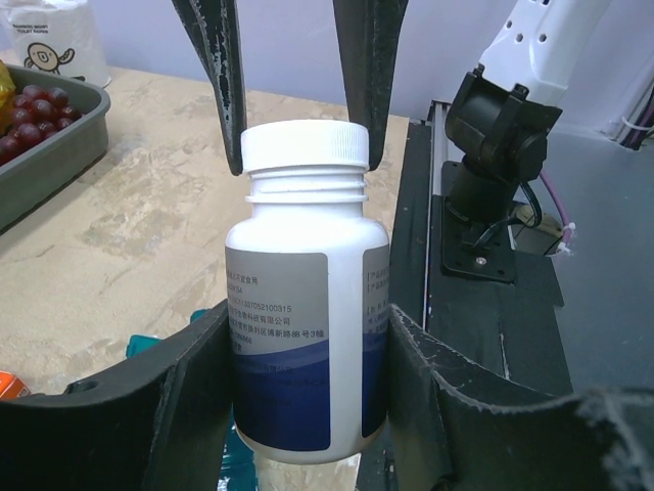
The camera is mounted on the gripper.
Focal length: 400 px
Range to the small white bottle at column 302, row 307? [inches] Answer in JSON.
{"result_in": 4.0}
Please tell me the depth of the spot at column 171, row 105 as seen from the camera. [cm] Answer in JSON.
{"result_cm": 58.6}
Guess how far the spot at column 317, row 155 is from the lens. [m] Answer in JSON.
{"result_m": 0.100}
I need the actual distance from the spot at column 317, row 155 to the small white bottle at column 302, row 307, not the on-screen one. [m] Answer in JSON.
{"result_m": 0.039}
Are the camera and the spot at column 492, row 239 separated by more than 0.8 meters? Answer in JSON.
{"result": false}
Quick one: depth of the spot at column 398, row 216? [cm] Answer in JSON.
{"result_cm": 45.2}
